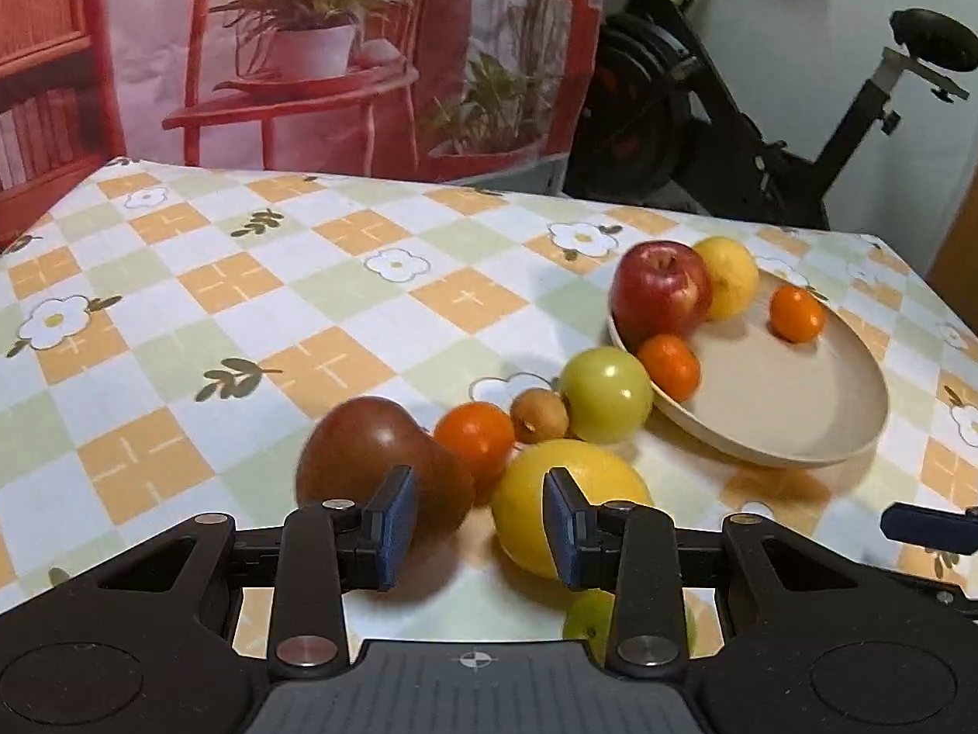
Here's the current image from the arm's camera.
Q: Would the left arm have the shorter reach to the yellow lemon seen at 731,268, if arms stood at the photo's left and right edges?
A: no
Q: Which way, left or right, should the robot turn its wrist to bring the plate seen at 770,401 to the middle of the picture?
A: right
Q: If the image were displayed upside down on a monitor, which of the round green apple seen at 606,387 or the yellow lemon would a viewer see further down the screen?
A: the yellow lemon
